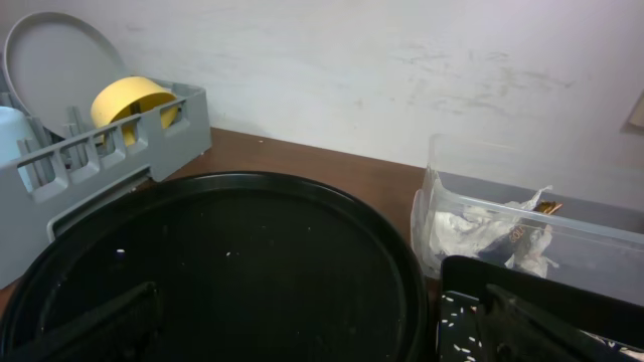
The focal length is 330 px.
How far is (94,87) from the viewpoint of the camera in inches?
20.15

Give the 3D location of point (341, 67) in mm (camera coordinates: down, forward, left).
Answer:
(-197, 572, -40)

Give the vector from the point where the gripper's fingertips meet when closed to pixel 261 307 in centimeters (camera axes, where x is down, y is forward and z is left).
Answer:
(8.1, 20.1, 5.2)

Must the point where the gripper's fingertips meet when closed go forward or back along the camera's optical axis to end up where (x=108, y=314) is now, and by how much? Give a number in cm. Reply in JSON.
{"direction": "back", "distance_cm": 2.3}

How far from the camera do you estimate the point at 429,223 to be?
35.5 cm

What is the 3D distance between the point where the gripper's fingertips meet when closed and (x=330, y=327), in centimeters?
21.2

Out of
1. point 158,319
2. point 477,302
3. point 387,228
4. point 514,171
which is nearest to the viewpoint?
point 158,319

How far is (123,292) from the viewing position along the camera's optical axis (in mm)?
294

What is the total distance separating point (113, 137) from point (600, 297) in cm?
53.5

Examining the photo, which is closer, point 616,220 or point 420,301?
point 420,301

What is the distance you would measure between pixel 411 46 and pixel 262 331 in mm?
475

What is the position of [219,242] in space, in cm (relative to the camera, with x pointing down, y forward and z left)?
(7.1, 36.7, 11.1)

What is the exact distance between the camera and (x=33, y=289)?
272 millimetres

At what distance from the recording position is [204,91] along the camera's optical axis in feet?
1.789

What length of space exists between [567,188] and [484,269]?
0.389 m

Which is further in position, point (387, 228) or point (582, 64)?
point (582, 64)

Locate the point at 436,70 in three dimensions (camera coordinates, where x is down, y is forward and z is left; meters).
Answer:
(-0.181, 0.540, -0.194)

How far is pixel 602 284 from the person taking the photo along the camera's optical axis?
12.75 inches

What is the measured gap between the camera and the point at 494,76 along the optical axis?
0.524 meters

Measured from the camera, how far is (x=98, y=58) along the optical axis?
517 mm

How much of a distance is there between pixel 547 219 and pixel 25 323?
1.453 feet

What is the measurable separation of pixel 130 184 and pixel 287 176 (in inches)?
8.16

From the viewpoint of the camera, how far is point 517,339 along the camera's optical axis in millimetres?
76

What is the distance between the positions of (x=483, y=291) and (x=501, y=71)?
36.6 centimetres

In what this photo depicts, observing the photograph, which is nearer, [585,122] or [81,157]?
[81,157]

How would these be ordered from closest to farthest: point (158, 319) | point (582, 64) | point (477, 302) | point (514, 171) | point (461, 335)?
point (158, 319)
point (461, 335)
point (477, 302)
point (582, 64)
point (514, 171)

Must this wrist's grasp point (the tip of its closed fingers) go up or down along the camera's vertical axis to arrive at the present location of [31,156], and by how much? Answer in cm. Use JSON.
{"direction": "up", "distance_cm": 5.7}
